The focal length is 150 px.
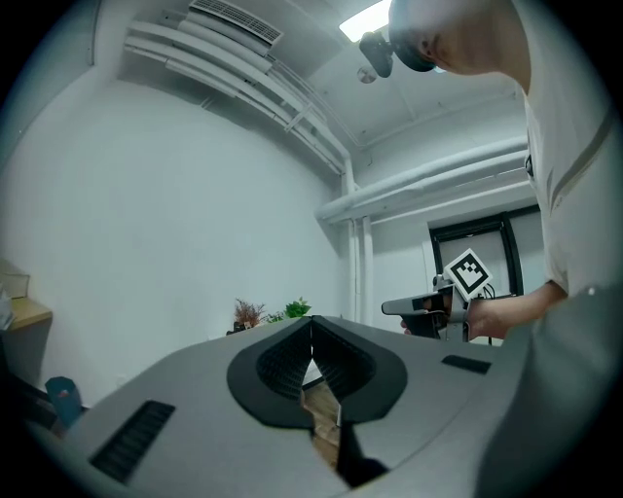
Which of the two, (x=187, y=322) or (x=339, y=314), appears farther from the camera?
(x=339, y=314)

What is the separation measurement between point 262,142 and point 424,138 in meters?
1.974

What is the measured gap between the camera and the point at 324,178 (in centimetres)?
210.7

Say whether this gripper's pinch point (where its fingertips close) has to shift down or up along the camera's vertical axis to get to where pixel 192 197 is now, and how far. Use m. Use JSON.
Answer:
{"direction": "up", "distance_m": 0.402}

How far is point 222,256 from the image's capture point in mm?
947

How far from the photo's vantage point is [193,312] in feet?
2.417

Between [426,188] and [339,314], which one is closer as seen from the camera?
[426,188]

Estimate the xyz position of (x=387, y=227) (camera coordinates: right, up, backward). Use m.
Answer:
(0.916, 0.244, -1.632)

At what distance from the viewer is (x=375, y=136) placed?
5.911 ft

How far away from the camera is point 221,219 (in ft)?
3.220

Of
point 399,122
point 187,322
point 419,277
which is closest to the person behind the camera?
point 187,322

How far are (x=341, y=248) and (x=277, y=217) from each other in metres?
1.059

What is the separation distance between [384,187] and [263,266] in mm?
1272

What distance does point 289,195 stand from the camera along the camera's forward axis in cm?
152.9

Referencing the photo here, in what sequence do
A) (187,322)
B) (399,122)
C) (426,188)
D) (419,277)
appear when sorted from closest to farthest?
(187,322) < (426,188) < (419,277) < (399,122)

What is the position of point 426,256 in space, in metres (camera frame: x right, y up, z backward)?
(1.177, -0.090, -1.272)

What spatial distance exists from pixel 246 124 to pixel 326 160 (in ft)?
3.425

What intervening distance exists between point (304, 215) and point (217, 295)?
3.824 feet

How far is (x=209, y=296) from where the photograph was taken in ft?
2.738

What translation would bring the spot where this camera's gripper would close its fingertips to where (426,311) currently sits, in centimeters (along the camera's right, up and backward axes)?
(18.0, -5.1, -8.2)

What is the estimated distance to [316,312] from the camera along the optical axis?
4.935ft

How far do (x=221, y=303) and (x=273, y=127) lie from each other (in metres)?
2.002

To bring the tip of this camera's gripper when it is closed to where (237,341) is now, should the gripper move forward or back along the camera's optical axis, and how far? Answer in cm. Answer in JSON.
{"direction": "back", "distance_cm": 4.1}

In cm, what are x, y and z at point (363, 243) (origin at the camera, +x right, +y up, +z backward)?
(61.6, 4.5, -167.2)

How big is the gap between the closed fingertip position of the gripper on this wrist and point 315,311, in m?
1.522

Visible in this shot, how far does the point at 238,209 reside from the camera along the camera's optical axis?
1.093 meters

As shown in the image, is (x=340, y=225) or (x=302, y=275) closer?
(x=302, y=275)
